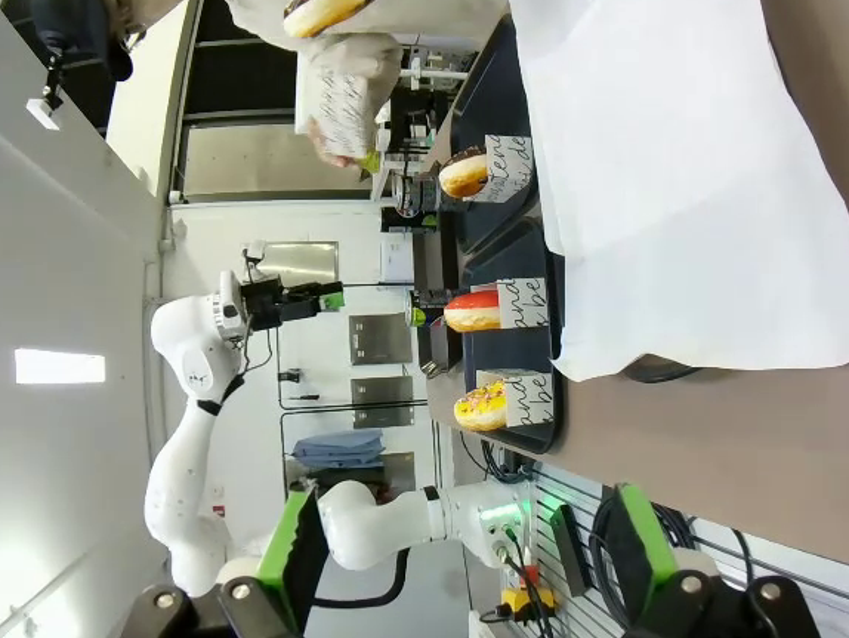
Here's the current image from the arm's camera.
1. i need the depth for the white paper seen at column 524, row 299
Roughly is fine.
roughly 0.56 meters
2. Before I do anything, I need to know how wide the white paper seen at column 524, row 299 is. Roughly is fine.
roughly 0.05 meters
